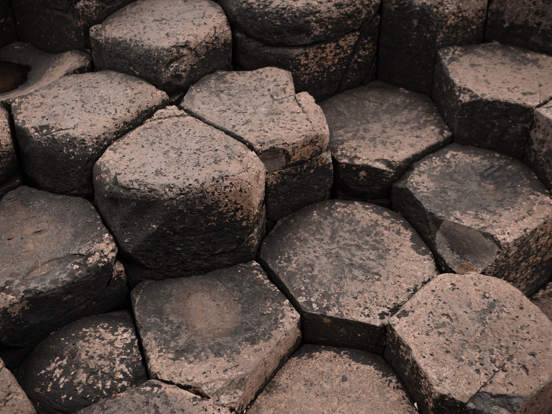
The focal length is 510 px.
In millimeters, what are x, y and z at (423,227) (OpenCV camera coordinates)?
(682, 97, 2322)

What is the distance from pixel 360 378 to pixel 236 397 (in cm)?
52

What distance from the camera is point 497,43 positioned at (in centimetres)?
257

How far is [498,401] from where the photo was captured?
1.74 m

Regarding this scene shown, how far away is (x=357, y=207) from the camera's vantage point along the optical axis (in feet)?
8.00

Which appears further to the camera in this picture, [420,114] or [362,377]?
[420,114]

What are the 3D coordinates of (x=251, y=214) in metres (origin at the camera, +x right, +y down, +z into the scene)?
(-0.10, 0.03, 2.05)

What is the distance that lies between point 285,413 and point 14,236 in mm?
1265

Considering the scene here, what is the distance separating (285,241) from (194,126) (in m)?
0.65

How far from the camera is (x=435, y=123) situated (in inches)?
100

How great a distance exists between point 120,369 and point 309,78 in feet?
5.24

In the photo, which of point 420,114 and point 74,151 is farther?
point 420,114

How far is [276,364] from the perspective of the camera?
208cm

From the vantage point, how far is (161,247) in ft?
6.65

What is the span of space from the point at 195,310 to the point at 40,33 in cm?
158

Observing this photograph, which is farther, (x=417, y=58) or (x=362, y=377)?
(x=417, y=58)

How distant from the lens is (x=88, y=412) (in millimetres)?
1821

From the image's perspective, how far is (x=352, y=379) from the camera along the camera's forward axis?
204 cm

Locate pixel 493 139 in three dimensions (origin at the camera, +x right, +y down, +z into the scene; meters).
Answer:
(1.06, -0.33, 2.44)

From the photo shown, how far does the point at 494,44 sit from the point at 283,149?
1326 millimetres

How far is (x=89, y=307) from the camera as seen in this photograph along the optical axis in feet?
6.74
